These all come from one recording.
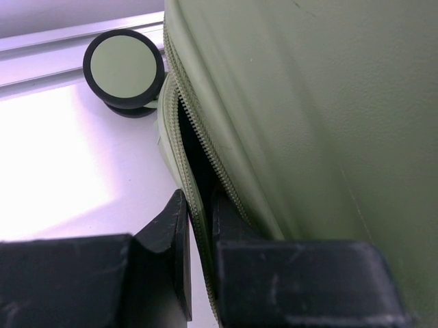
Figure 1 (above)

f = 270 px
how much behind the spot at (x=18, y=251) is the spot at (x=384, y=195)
About 4.5 cm

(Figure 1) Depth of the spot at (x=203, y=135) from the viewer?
About 10.9 cm

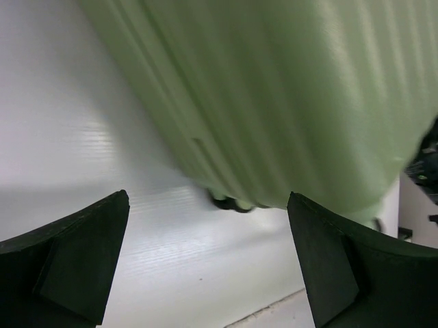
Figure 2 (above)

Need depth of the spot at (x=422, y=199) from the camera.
About 75.7 cm

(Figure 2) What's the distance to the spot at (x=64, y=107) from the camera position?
About 27.6 cm

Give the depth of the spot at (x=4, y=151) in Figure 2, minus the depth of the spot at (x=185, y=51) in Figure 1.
14.7 cm

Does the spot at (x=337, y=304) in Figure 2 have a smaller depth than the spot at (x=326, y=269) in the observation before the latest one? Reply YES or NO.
NO

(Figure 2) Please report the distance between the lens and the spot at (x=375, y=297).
About 6.7 cm

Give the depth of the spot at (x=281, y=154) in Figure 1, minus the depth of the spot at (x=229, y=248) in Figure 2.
-30.7 cm

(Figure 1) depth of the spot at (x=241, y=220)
About 9.9 cm

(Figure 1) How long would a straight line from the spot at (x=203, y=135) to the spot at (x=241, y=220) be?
About 3.7 cm

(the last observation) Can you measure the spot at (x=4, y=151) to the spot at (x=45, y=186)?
About 4.8 cm

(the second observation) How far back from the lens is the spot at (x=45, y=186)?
About 27.0 cm

